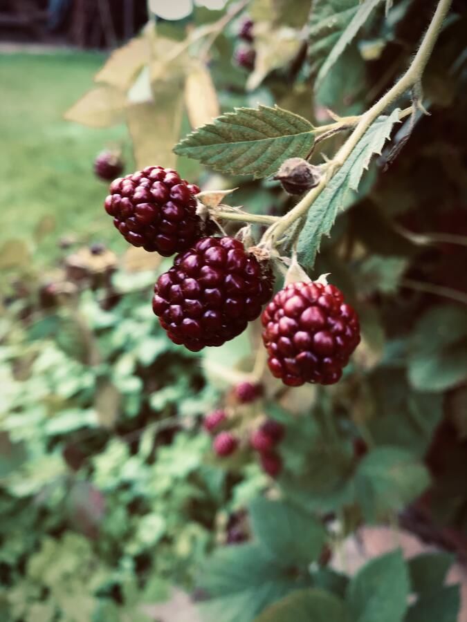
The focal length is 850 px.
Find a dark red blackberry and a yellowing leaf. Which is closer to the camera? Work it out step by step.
Dark red blackberry: pixel (212, 293), depth ≈ 15.6 cm
Yellowing leaf: pixel (200, 96), depth ≈ 26.8 cm
Compare the depths: 15.6 < 26.8
Closer: dark red blackberry
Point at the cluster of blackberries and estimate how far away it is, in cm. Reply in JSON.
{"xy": [230, 287], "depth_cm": 15.5}
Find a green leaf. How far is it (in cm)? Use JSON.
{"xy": [341, 187], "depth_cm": 15.2}
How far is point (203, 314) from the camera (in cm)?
15.6
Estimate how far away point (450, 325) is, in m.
0.35
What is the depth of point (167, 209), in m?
0.16
